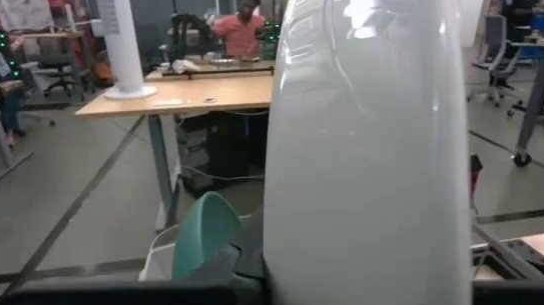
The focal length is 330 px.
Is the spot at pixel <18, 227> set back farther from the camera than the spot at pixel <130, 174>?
No
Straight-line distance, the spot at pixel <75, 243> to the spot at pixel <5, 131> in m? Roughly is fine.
1.7 meters
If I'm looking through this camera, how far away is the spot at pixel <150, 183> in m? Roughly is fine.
2.6 meters
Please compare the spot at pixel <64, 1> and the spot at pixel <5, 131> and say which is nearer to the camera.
The spot at pixel <5, 131>
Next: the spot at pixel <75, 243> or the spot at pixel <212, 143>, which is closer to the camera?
The spot at pixel <75, 243>
